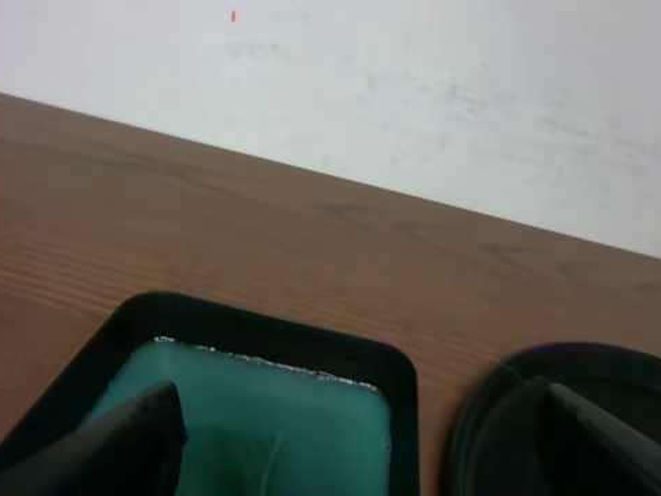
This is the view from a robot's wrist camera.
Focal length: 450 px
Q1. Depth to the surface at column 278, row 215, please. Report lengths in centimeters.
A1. 50 centimeters

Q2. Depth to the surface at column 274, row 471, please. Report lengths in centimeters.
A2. 25 centimeters

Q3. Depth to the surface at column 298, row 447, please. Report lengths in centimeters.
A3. 27 centimeters

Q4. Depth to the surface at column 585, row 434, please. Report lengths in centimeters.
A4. 7 centimeters

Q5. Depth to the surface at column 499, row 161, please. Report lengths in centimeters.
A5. 57 centimeters

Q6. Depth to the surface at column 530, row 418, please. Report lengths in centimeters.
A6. 32 centimeters

